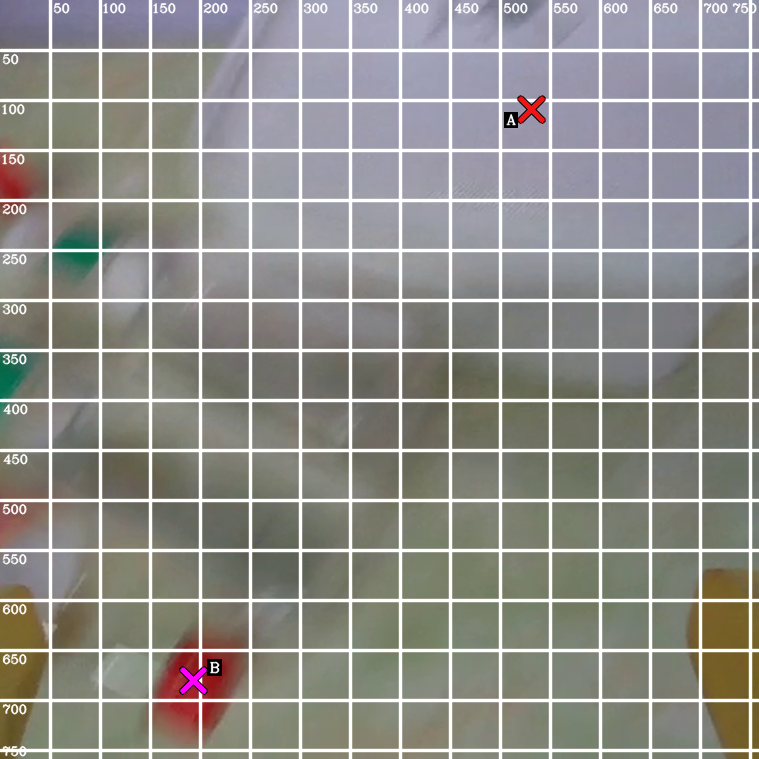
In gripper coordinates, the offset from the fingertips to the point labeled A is 6.7 centimetres to the right, 3.4 centimetres up and 21.5 centimetres forward.
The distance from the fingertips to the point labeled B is 16.1 centimetres.
